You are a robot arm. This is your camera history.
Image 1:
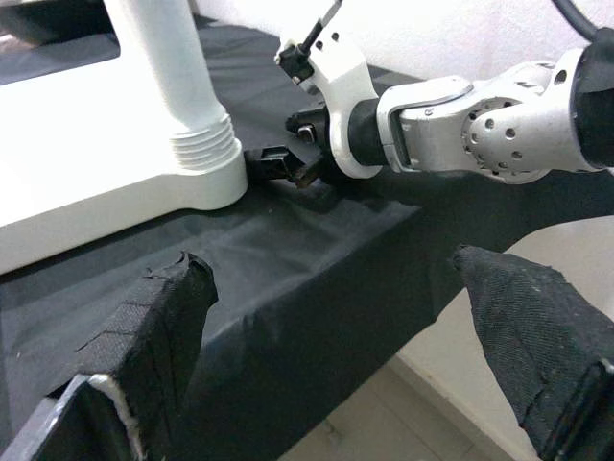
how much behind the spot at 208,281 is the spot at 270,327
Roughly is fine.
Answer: 14 centimeters
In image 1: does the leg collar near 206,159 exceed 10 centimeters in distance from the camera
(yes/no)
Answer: Yes
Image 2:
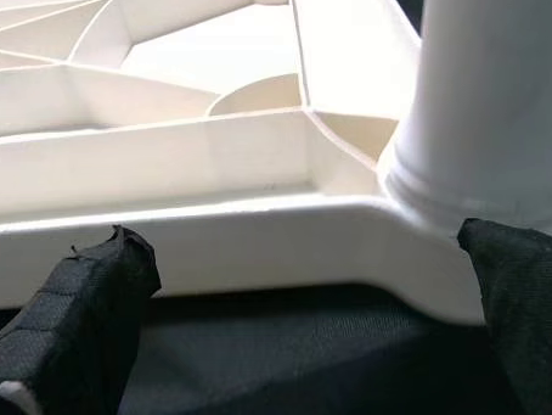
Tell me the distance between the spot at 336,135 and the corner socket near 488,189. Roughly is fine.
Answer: 6 centimeters
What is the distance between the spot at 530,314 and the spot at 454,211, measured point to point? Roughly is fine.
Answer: 4 centimeters
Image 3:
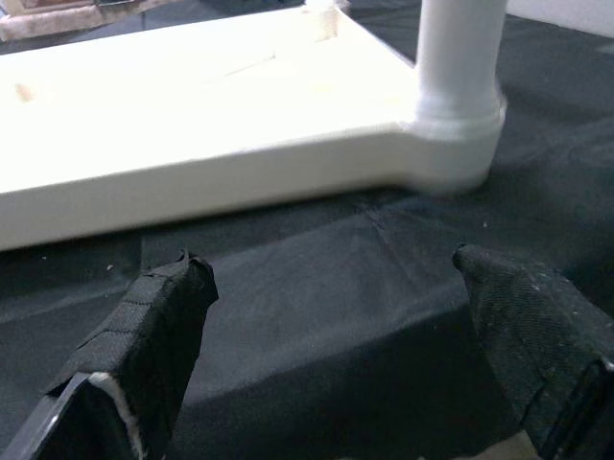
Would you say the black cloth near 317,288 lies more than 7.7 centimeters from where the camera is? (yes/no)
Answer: Yes
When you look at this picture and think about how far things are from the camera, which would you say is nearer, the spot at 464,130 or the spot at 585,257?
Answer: The spot at 585,257
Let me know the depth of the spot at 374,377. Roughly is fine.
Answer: 16 centimeters
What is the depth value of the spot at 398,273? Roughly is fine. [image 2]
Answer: 13 centimeters
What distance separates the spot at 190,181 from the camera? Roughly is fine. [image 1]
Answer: 30 centimeters
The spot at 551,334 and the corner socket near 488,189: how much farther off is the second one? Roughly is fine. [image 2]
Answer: 4 centimeters
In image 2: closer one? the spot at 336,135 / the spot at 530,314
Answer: The spot at 530,314
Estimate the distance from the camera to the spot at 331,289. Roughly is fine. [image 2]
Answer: 14 centimeters
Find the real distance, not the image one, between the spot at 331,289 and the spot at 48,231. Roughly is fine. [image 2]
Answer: 8 centimeters
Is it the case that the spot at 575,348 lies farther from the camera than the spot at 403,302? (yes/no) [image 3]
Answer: No
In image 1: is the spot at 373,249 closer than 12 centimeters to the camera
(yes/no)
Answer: No
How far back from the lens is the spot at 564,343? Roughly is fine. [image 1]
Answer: 7 centimeters
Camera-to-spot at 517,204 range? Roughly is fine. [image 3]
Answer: 20 centimeters
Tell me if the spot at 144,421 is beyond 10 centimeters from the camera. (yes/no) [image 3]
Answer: No
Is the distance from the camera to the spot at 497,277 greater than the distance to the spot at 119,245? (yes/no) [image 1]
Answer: No
